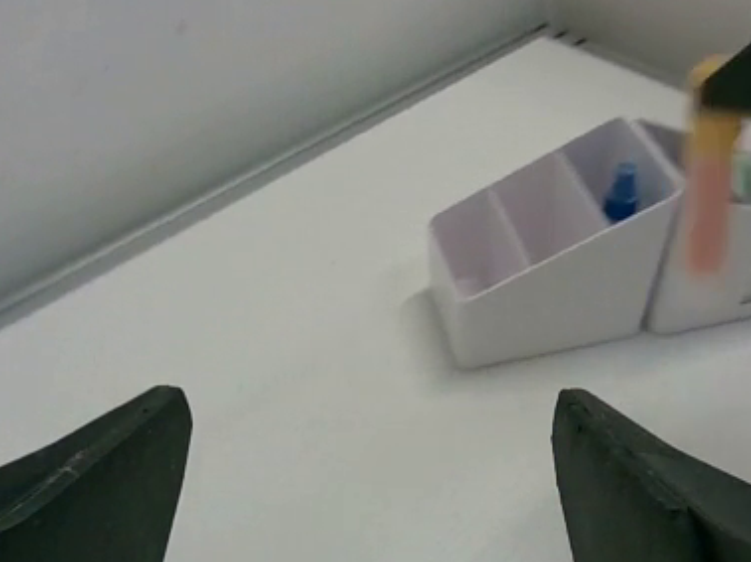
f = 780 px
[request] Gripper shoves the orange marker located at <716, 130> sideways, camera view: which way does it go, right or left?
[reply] right
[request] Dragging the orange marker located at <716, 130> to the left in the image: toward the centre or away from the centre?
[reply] toward the centre
